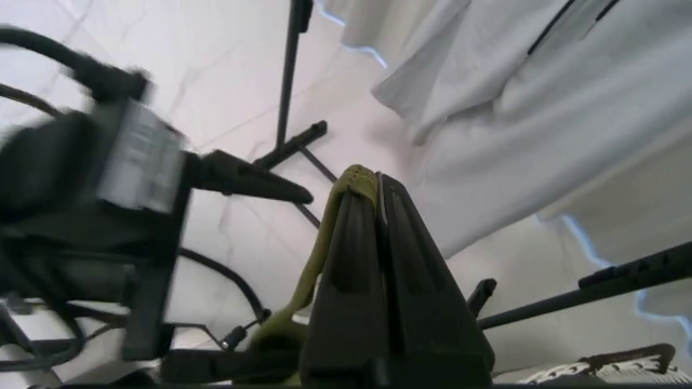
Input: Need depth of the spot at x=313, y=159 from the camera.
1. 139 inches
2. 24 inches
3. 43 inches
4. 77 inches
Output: 3
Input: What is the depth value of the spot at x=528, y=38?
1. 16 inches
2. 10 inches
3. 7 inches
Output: 1
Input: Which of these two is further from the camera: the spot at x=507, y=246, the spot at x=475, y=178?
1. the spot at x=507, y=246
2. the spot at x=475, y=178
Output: 1
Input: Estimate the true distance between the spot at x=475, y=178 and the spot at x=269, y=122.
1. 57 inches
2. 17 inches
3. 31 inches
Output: 3
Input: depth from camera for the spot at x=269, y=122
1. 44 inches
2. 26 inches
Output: 1
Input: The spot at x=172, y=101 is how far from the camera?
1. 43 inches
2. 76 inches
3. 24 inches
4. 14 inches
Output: 1
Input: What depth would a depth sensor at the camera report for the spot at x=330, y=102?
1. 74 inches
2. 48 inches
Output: 2
